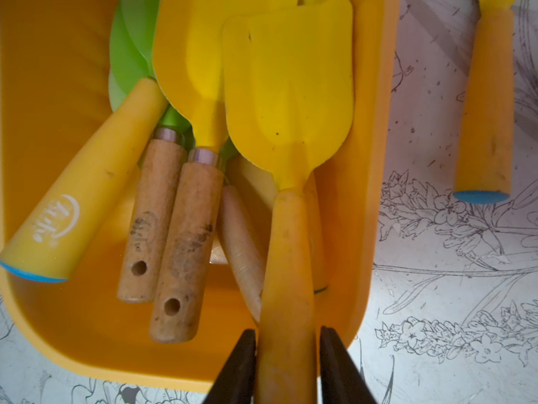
Query: In the camera view, which way is the yellow shovel seen at (288, 78) from the shallow yellow plastic storage box seen at (48, 39): left or right?
Result: right
Query: Assess: does a 5 cm forward motion of the gripper leave the fingertips short of the yellow shovel seen at (288, 78)? (yes/no)
Result: yes
